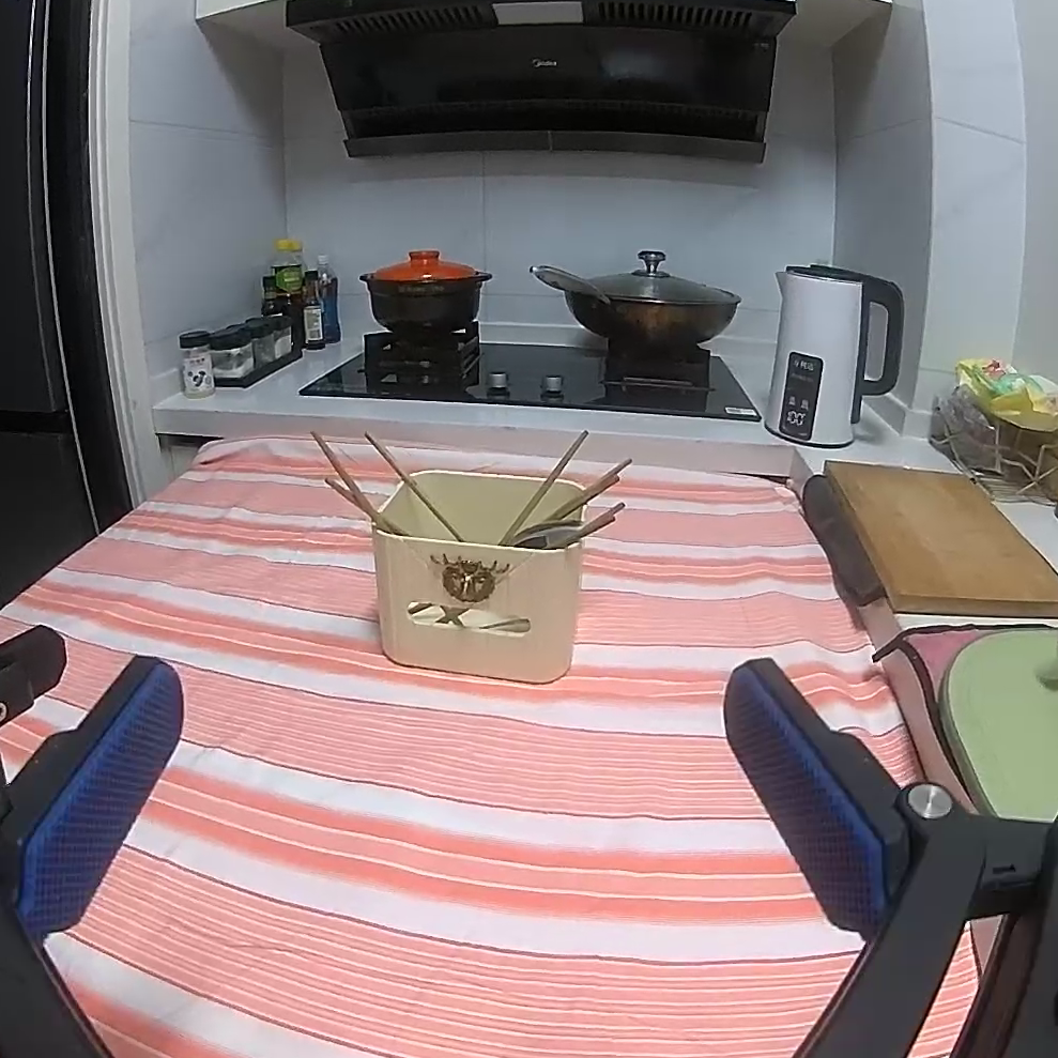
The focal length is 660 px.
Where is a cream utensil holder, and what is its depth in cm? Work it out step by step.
Location: (471, 606)
Edges: (376, 565), (579, 585)
Span in the image = sqrt((579 - 376)**2 + (585 - 565)**2) = 204 px
Physical span ~ 15.6 cm
Depth = focal length * physical span / span in the image = 660 * 15.6 / 204 = 50.5 cm
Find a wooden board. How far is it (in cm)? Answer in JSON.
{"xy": [946, 553], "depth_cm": 49.6}
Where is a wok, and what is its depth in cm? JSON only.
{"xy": [649, 311], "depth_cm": 99.7}
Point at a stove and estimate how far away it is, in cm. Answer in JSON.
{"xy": [399, 365], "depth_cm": 118.0}
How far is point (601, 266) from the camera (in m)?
1.363
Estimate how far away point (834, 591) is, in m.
0.578
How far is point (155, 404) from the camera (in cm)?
106.4
